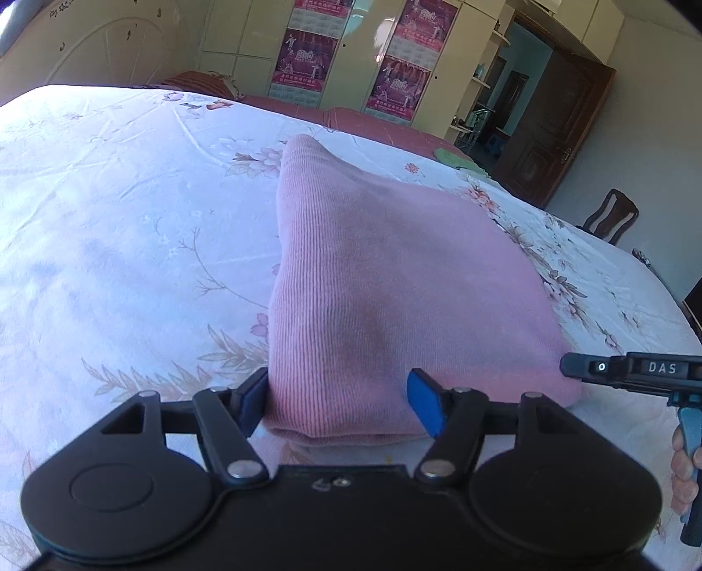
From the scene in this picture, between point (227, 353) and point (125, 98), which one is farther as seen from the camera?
point (125, 98)

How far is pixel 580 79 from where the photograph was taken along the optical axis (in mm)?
1982

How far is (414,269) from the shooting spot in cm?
20.7

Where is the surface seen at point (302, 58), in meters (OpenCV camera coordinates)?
(-0.293, -1.709, 1.869)

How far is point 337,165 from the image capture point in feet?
0.886

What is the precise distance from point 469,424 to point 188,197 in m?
0.266

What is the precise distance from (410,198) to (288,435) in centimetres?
24.4

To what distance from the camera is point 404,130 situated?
1.795 metres

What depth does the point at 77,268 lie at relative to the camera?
162 mm

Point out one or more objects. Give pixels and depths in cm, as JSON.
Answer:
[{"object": "red cover", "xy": [351, 123], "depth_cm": 151.4}, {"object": "dark door", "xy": [553, 136], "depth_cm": 245.7}, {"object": "floral bedsheet", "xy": [123, 246], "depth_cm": 18.9}, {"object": "pink ribbed knit garment", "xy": [386, 281], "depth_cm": 18.2}, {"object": "chair", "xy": [612, 218], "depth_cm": 193.9}]

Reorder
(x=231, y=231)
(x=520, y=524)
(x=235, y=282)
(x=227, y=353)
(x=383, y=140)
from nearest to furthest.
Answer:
(x=520, y=524), (x=227, y=353), (x=235, y=282), (x=231, y=231), (x=383, y=140)

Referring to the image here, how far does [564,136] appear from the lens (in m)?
2.313

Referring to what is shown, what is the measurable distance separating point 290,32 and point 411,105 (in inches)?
42.82

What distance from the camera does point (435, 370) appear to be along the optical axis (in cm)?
16.5

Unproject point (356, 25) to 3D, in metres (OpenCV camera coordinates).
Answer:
(0.098, -1.923, 1.711)

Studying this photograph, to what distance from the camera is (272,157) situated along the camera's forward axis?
0.350 meters

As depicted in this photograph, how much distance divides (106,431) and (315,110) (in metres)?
1.986

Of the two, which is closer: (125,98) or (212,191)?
(212,191)
